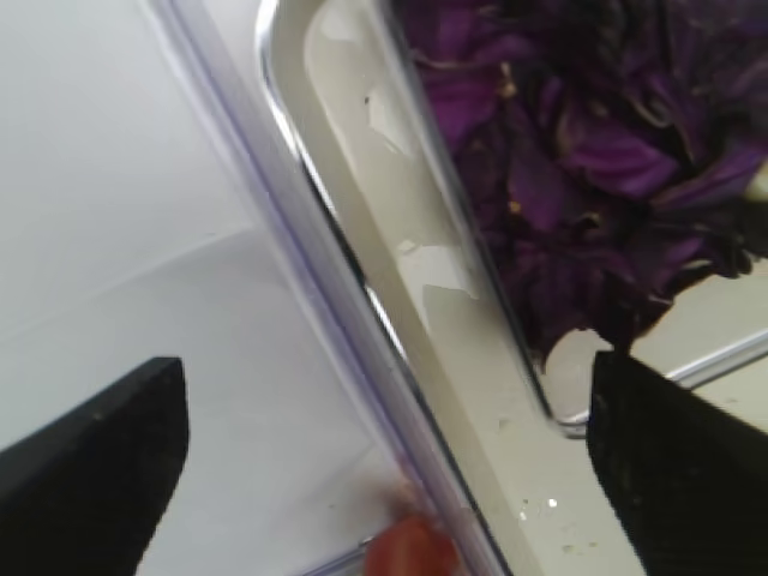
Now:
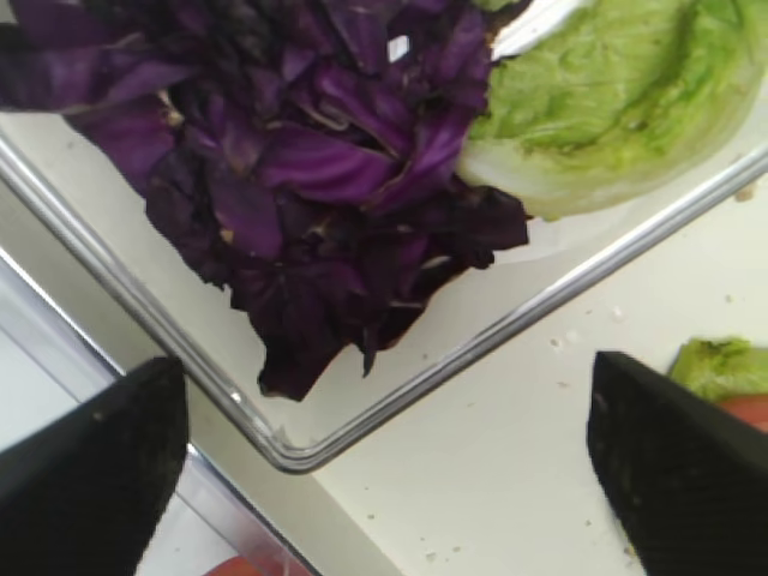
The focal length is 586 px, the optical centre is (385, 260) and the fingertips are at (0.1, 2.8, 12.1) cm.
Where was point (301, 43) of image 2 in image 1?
[640, 42]
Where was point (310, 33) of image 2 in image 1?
[649, 35]
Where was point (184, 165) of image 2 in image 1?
[501, 135]
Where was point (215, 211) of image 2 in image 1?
[508, 184]
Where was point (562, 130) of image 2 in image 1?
out of view
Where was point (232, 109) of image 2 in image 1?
[573, 91]
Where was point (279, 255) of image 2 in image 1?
[552, 233]
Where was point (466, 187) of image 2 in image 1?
[754, 200]
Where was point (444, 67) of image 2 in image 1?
[734, 88]
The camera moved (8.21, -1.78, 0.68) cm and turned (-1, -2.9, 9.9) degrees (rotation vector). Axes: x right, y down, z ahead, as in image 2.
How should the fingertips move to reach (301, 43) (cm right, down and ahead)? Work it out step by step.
Match in image 1: (640, 42)
Lens distortion: small
Without the rotation = (640, 42) rotated by (1, 2.9, -9.9) degrees = (634, -19)
Disparity in x = 634 - 301 = 333 px
Pixels from centre = 634 - 385 = 249 px
Depth = (focal length · move right - pixels from centre · move ahead) / disparity = (586 · 8.21 - 249 · 0.68) / 333 = (4811.06 - 169.32) / 333 = 4641.74 / 333 = 13.9 cm
Right of the camera = (x - centre x) · depth / focal length = (301 - 385) · 13.9 / 586 = -2.0 cm
Down from the camera = (y - centre y) · depth / focal length = (43 - 260) · 13.9 / 586 = -5.1 cm
Offset = (right, down, depth) - fingertips = (-2.0, -5.1, 13.9) - (0.1, 2.8, 12.1) = (-2.1, -7.9, 1.8) cm
Would the fingertips close on that exact spot? no
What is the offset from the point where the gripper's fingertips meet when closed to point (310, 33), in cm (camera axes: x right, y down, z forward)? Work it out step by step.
Match in image 1: (649, 35)
Lens distortion: small
Without the rotation = (649, 35) rotated by (1, 2.9, -9.9) degrees = (642, -28)
Disparity in x = 642 - 310 = 332 px
Pixels from centre = 642 - 385 = 257 px
Depth = (focal length · move right - pixels from centre · move ahead) / disparity = (586 · 8.21 - 257 · 0.68) / 332 = (4811.06 - 174.76) / 332 = 4636.3 / 332 = 14.0 cm
Right of the camera = (x - centre x) · depth / focal length = (310 - 385) · 14.0 / 586 = -1.8 cm
Down from the camera = (y - centre y) · depth / focal length = (33 - 260) · 14.0 / 586 = -5.4 cm
Offset = (right, down, depth) - fingertips = (-1.8, -5.4, 14.0) - (0.1, 2.8, 12.1) = (-1.9, -8.2, 1.9) cm
Would the fingertips close on that exact spot? no
